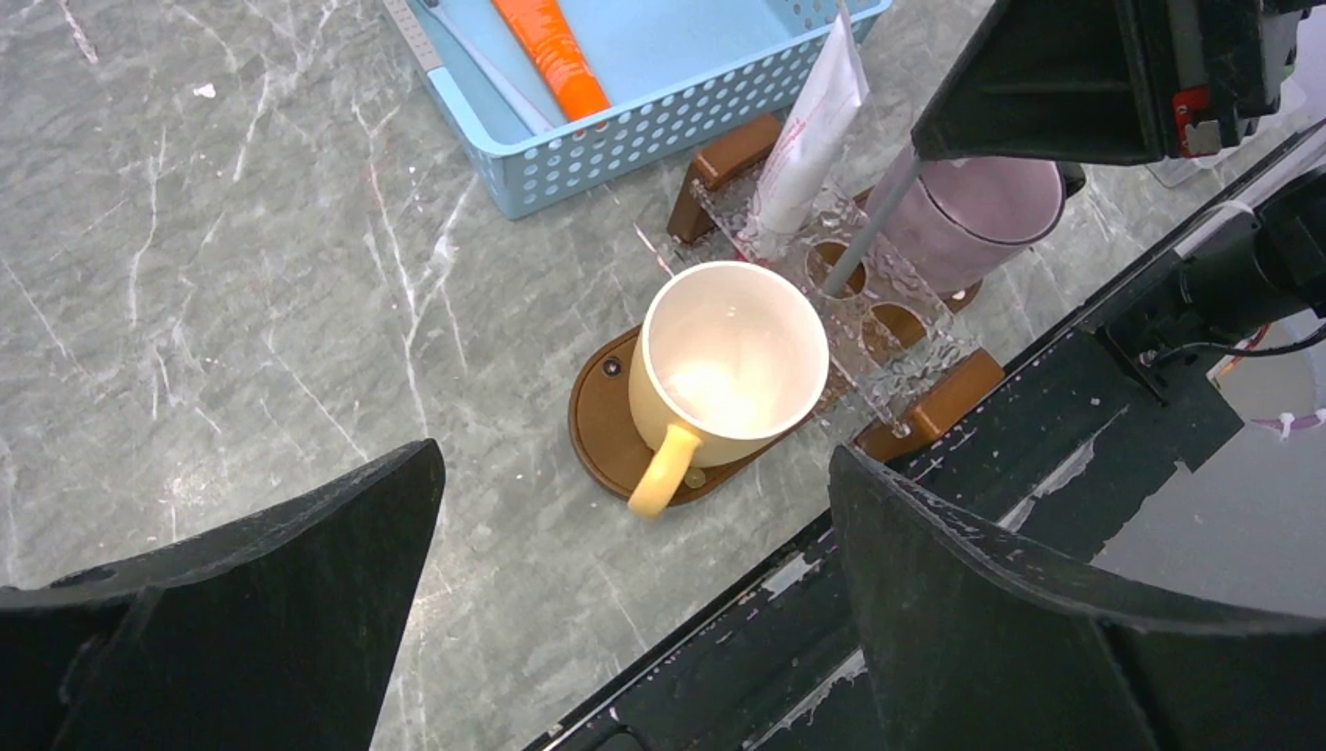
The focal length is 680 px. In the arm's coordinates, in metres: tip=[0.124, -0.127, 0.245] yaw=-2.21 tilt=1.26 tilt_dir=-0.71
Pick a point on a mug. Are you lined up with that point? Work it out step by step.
Mug: pixel (729, 363)
Where the gripper would land if lowered straight down: (562, 563)
Offset right in the image ≈ 0.078 m
Offset up in the image ≈ 0.101 m
Image right, in the arm's axes = (cos(yaw), sin(yaw)) = (cos(-2.21), sin(-2.21)) = (-0.597, -0.803)
Image up, in the arm's axes = (-sin(yaw), cos(yaw)) = (0.803, -0.597)
Move = offset right · image right + offset up · image up = 0.078 · (-0.597, -0.803) + 0.101 · (0.803, -0.597) = (0.035, -0.123) m
New position = tip + move = (0.124, -0.127) + (0.035, -0.123) = (0.159, -0.250) m
Length of the move = √(0.035² + (-0.123)²) = 0.128 m
Lined up (within 0.02 m)? 0.128 ≥ 0.02, so no
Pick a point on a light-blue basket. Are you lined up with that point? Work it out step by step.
Light-blue basket: pixel (670, 63)
Where the gripper would land if lowered straight down: (562, 563)
Offset right in the image ≈ 0.055 m
Offset up in the image ≈ 0.352 m
Image right, in the arm's axes = (cos(yaw), sin(yaw)) = (cos(-2.21), sin(-2.21)) = (-0.597, -0.803)
Image up, in the arm's axes = (-sin(yaw), cos(yaw)) = (0.803, -0.597)
Move = offset right · image right + offset up · image up = 0.055 · (-0.597, -0.803) + 0.352 · (0.803, -0.597) = (0.250, -0.254) m
New position = tip + move = (0.124, -0.127) + (0.250, -0.254) = (0.374, -0.381) m
Length of the move = √(0.250² + (-0.254)²) = 0.356 m
Lined up (within 0.02 m)? 0.356 ≥ 0.02, so no
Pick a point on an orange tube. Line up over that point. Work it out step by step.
Orange tube: pixel (582, 89)
Where the gripper would land if lowered straight down: (562, 563)
Offset right in the image ≈ -0.008 m, after correcting for the viewing angle (in raw pixels, the point is right of the landing spot)
Offset up in the image ≈ 0.292 m
Image right, in the arm's axes = (cos(yaw), sin(yaw)) = (cos(-2.21), sin(-2.21)) = (-0.597, -0.803)
Image up, in the arm's axes = (-sin(yaw), cos(yaw)) = (0.803, -0.597)
Move = offset right · image right + offset up · image up = -0.008 · (-0.597, -0.803) + 0.292 · (0.803, -0.597) = (0.239, -0.168) m
New position = tip + move = (0.124, -0.127) + (0.239, -0.168) = (0.363, -0.295) m
Length of the move = √(0.239² + (-0.168)²) = 0.292 m
Lined up before the move (within 0.02 m)? 0.292 ≥ 0.02, so no
